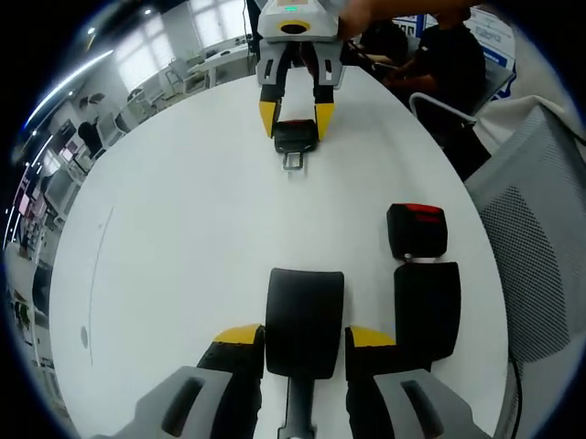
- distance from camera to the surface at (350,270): 15.4 centimeters
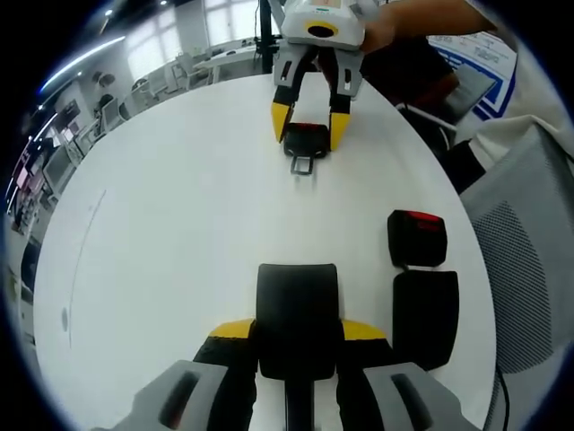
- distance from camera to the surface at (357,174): 19.8 centimeters
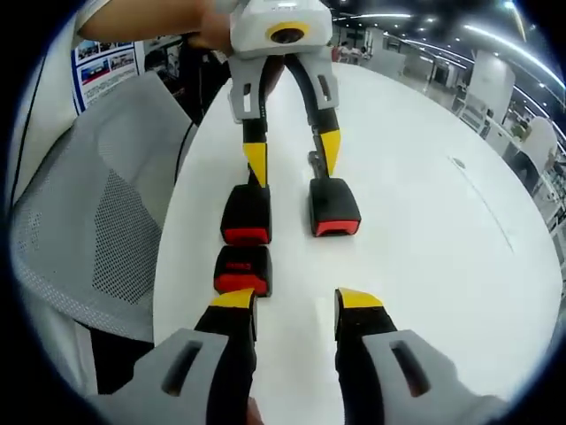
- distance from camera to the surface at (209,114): 43.5 centimeters
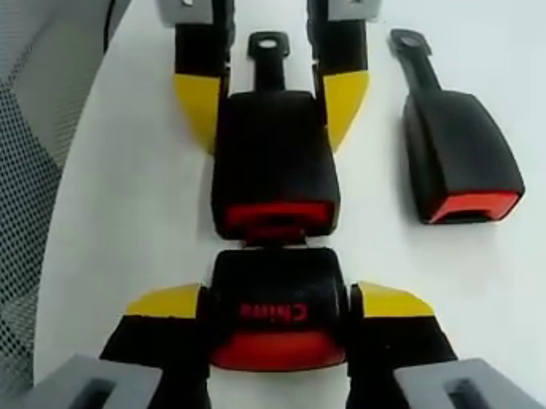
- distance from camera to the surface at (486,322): 13.4 centimeters
